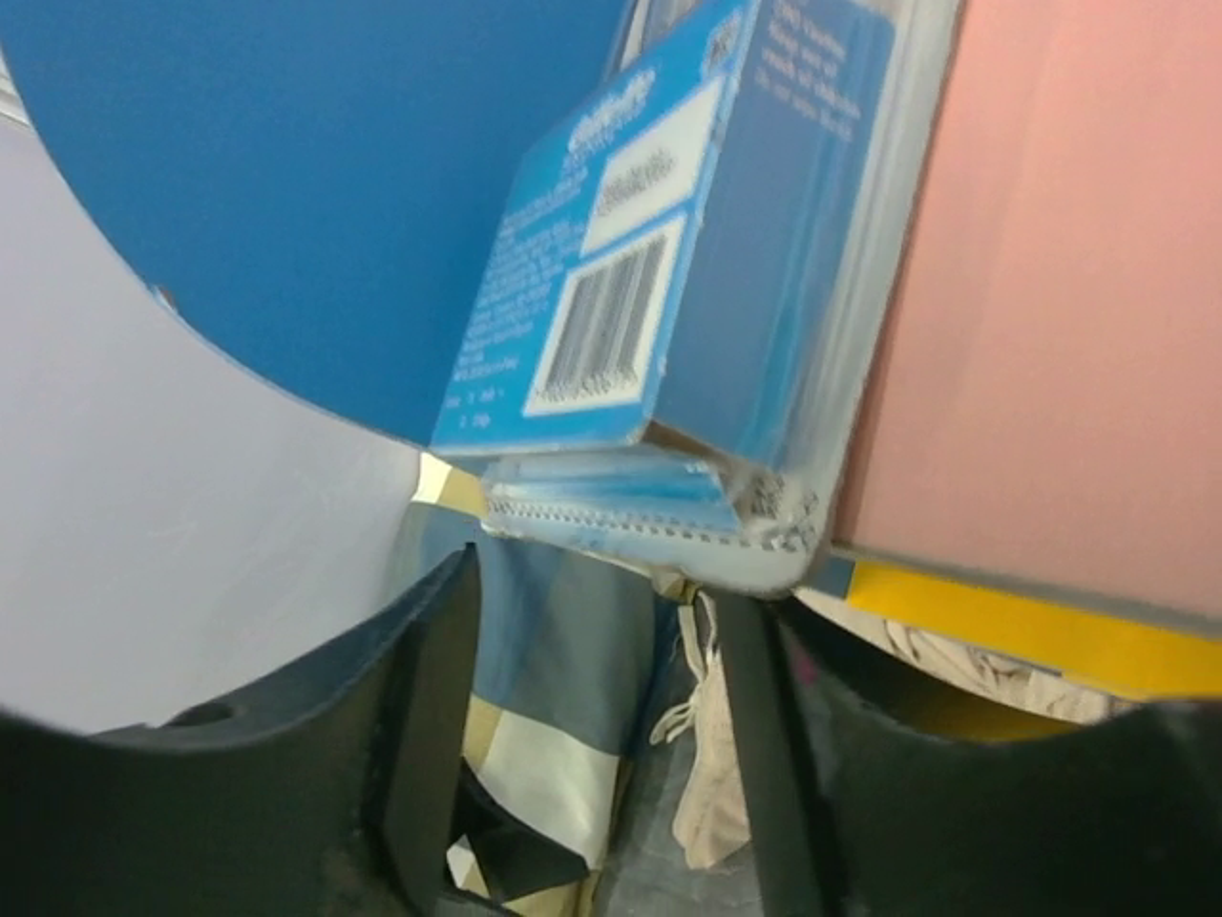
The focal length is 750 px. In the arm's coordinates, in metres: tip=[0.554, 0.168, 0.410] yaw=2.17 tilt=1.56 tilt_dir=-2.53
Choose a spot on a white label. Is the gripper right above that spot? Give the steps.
White label: pixel (652, 172)
Where the gripper would land: (597, 564)
Gap right in the picture ≈ 0.064 m
Gap up in the picture ≈ 0.017 m
Picture right, in the arm's axes = (cos(yaw), sin(yaw)) = (cos(2.17), sin(2.17)) = (-0.564, 0.826)
Picture up, in the arm's axes = (-sin(yaw), cos(yaw)) = (-0.826, -0.564)
Move = gap right * picture right + gap up * picture up = 0.064 * (-0.564, 0.826) + 0.017 * (-0.826, -0.564) = (-0.050, 0.043) m
Goal = tip + move = (0.554, 0.168) + (-0.050, 0.043) = (0.504, 0.211) m
Length of the move = sqrt((-0.050)^2 + 0.043^2) = 0.066 m
Lined up (within 0.02 m)? 0.066 >= 0.02, so no
